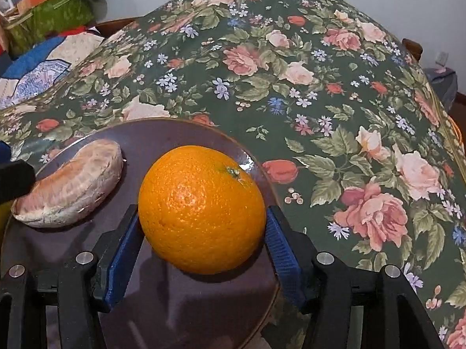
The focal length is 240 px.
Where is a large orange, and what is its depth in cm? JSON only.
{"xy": [200, 207], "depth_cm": 9.2}
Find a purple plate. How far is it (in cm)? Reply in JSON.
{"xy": [176, 326], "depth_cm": 10.2}
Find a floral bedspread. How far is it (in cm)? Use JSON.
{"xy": [345, 122], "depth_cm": 19.5}
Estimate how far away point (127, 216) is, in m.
0.103
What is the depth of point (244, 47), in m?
0.287
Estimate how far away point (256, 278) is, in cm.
10.8
